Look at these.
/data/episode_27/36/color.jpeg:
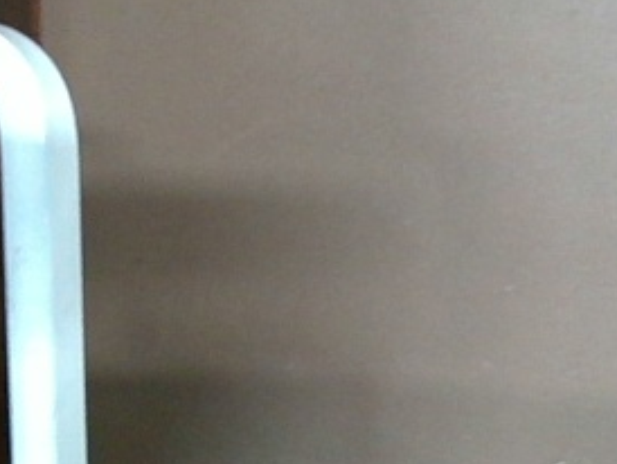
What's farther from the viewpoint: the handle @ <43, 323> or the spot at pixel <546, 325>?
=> the spot at pixel <546, 325>
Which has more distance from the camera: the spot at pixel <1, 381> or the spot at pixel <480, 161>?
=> the spot at pixel <480, 161>
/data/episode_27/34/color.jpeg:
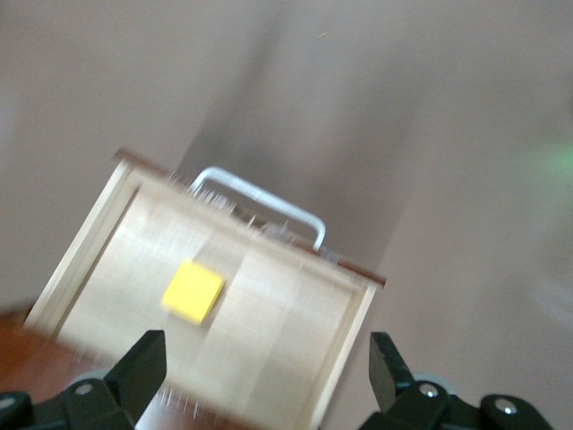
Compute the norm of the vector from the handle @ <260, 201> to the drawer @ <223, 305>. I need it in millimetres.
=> about 202mm
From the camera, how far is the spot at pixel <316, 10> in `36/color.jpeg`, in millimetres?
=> about 273mm
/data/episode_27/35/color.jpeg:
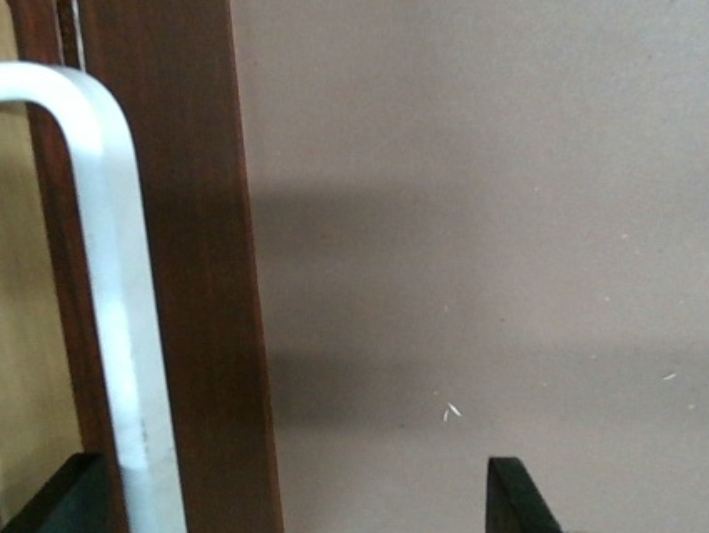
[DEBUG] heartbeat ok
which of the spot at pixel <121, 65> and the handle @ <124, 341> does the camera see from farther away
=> the spot at pixel <121, 65>
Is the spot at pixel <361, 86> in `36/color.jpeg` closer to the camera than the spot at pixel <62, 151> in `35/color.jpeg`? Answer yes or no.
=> no
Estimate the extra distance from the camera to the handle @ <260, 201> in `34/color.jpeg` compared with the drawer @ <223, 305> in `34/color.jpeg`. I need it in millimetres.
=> about 154mm
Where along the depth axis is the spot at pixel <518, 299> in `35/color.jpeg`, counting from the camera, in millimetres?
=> about 269mm
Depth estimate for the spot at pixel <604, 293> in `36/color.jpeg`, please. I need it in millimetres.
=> about 270mm
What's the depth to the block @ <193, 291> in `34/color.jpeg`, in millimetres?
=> about 380mm
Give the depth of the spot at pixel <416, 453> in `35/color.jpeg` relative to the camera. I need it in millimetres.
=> about 296mm
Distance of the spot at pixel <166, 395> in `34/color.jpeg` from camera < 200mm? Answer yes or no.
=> no
